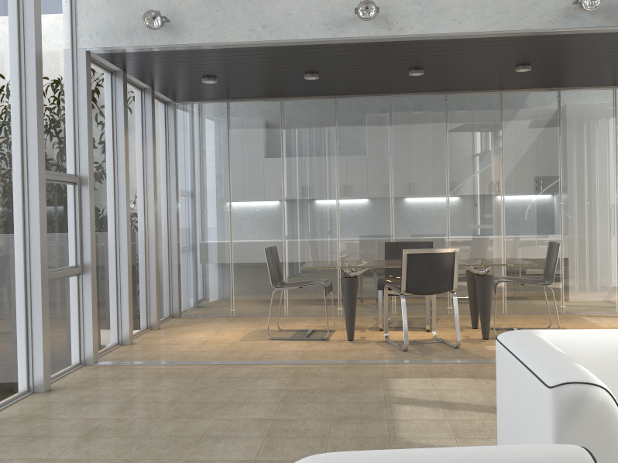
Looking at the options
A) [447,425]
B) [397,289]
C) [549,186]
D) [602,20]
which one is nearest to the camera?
[447,425]

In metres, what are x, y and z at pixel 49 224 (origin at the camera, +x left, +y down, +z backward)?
(2.02, -0.05, -5.34)

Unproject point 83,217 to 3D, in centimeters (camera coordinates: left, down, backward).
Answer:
(192, -12, -585)

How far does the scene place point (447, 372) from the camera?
5324mm

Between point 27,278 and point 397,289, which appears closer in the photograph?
point 27,278

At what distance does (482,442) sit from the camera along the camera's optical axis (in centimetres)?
369

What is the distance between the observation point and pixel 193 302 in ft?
28.3

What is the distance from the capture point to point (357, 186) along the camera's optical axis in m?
8.40

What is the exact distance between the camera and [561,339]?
2.90m

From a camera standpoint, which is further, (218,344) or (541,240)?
(541,240)

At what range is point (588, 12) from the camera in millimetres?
5490

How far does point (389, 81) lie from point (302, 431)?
464cm

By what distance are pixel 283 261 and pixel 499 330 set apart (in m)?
2.76

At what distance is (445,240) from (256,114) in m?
2.78

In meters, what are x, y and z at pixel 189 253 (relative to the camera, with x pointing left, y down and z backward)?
(1.50, 0.28, -8.61)

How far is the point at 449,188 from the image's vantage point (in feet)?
27.2

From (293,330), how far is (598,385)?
5387 millimetres

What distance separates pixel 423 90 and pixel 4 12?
4.87 metres

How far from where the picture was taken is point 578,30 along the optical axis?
5511 millimetres

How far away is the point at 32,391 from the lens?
16.3 feet

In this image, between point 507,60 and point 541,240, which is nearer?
point 507,60

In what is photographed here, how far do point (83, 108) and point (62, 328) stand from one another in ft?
6.07

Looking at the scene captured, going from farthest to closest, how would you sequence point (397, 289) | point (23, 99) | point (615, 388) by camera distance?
point (397, 289) → point (23, 99) → point (615, 388)
